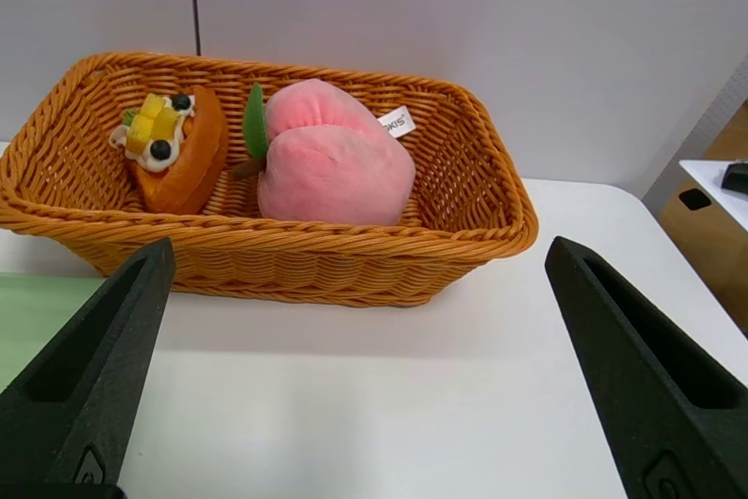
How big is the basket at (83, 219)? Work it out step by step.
Physical size: about 29.2 cm
Edge pixels: (2, 158), (531, 204)
Size in the image = sqrt((531 - 2)^2 + (204 - 158)^2) = 531 px
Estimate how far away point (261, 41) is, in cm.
36.5
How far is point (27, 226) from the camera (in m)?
0.231
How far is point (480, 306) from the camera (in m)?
0.348
